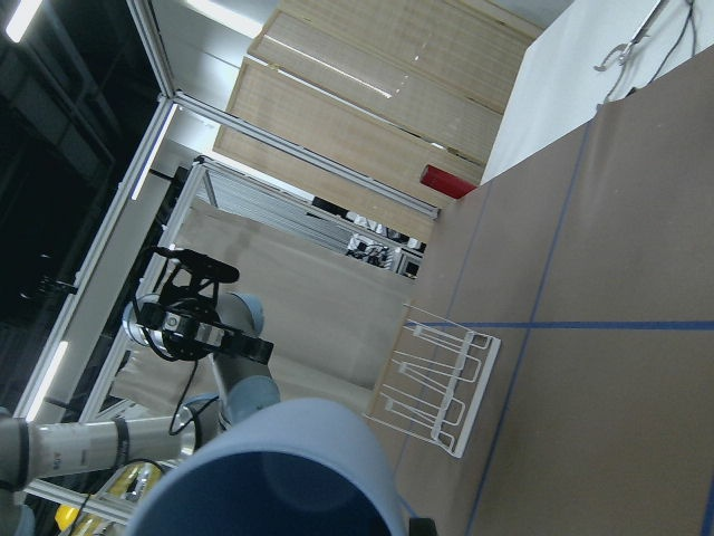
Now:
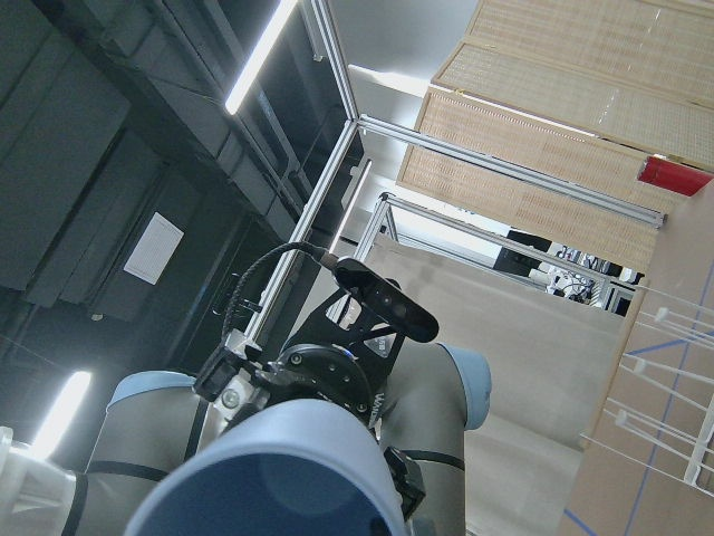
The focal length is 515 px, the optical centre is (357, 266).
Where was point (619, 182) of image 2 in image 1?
[409, 167]
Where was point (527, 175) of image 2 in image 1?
[331, 167]
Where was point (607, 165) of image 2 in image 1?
[401, 151]
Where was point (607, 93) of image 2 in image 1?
[404, 81]
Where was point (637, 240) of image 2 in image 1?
[421, 215]
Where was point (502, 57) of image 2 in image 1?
[316, 32]
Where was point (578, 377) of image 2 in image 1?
[371, 329]
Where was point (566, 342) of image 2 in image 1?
[363, 300]
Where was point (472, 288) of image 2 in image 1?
[285, 253]
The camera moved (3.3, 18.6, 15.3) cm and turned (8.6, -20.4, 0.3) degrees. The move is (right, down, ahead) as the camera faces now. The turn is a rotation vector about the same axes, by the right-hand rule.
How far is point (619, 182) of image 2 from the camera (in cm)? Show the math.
Match in image 1: (409, 167)
Lens distortion: small
Without the rotation = (409, 167) rotated by (-8.6, 20.4, -0.3) degrees = (607, 239)
Parallax in y = 239 - 182 = 57 px
Pixels from centre = 239 - 266 = -27 px
Depth = (focal length * move down - pixels from centre * move ahead) / parallax = (515 * 18.6 - (-27) * 15.3) / 57 = (9579 - (-413.1)) / 57 = 9992.1 / 57 = 175.3 cm
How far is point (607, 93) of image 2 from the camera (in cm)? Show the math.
Match in image 1: (404, 81)
Lens distortion: small
Without the rotation = (404, 81) rotated by (-8.6, 20.4, -0.3) degrees = (597, 150)
Parallax in y = 150 - 93 = 57 px
Pixels from centre = 150 - 266 = -116 px
Depth = (focal length * move down - pixels from centre * move ahead) / parallax = (515 * 18.6 - (-116) * 15.3) / 57 = (9579 - (-1774.8)) / 57 = 11353.8 / 57 = 199.2 cm
